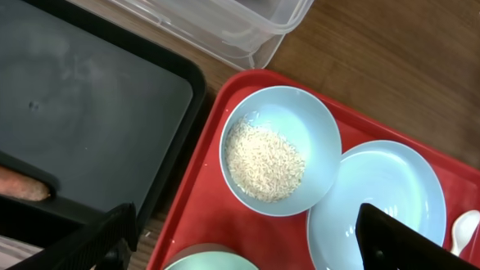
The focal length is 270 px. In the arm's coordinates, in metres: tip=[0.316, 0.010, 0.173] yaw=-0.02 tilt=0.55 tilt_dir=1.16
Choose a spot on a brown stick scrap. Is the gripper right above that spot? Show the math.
Brown stick scrap: pixel (14, 184)
Spot straight below the gripper: (206, 165)
Error right in the image ≈ -0.159 m
Error up in the image ≈ -0.013 m
Image right, in the arm's axes = (cos(yaw), sin(yaw)) = (cos(-0.02), sin(-0.02)) = (1.000, -0.020)
Image up, in the arm's axes = (-sin(yaw), cos(yaw)) = (0.020, 1.000)
Move = error right · image right + error up · image up = -0.159 · (1.000, -0.020) + (-0.013) · (0.020, 1.000) = (-0.159, -0.010) m
Goal = tip + move = (0.316, 0.010) + (-0.159, -0.010) = (0.157, 0.000) m
Distance to move = √((-0.159)² + (-0.010)²) = 0.159 m
Lined up (within 0.02 m)? 0.159 ≥ 0.02, so no
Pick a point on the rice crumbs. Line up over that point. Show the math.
Rice crumbs: pixel (264, 163)
Spot straight below the gripper: (206, 165)
Error right in the image ≈ 0.060 m
Error up in the image ≈ 0.002 m
Image right, in the arm's axes = (cos(yaw), sin(yaw)) = (cos(-0.02), sin(-0.02)) = (1.000, -0.020)
Image up, in the arm's axes = (-sin(yaw), cos(yaw)) = (0.020, 1.000)
Move = error right · image right + error up · image up = 0.060 · (1.000, -0.020) + 0.002 · (0.020, 1.000) = (0.060, 0.001) m
Goal = tip + move = (0.316, 0.010) + (0.060, 0.001) = (0.376, 0.011) m
Distance to move = √(0.060² + 0.001²) = 0.060 m
Lined up before moving (within 0.02 m)? 0.060 ≥ 0.02, so no
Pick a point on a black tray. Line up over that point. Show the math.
Black tray: pixel (84, 98)
Spot straight below the gripper: (206, 165)
Error right in the image ≈ -0.114 m
Error up in the image ≈ 0.063 m
Image right, in the arm's axes = (cos(yaw), sin(yaw)) = (cos(-0.02), sin(-0.02)) = (1.000, -0.020)
Image up, in the arm's axes = (-sin(yaw), cos(yaw)) = (0.020, 1.000)
Move = error right · image right + error up · image up = -0.114 · (1.000, -0.020) + 0.063 · (0.020, 1.000) = (-0.113, 0.065) m
Goal = tip + move = (0.316, 0.010) + (-0.113, 0.065) = (0.203, 0.075) m
Distance to move = √((-0.113)² + 0.065²) = 0.130 m
Lined up before moving (within 0.02 m)? 0.130 ≥ 0.02, so no
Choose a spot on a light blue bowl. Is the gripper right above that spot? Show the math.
Light blue bowl: pixel (314, 131)
Spot straight below the gripper: (206, 165)
Error right in the image ≈ 0.110 m
Error up in the image ≈ 0.036 m
Image right, in the arm's axes = (cos(yaw), sin(yaw)) = (cos(-0.02), sin(-0.02)) = (1.000, -0.020)
Image up, in the arm's axes = (-sin(yaw), cos(yaw)) = (0.020, 1.000)
Move = error right · image right + error up · image up = 0.110 · (1.000, -0.020) + 0.036 · (0.020, 1.000) = (0.111, 0.034) m
Goal = tip + move = (0.316, 0.010) + (0.111, 0.034) = (0.427, 0.044) m
Distance to move = √(0.111² + 0.034²) = 0.116 m
Lined up (within 0.02 m)? 0.116 ≥ 0.02, so no
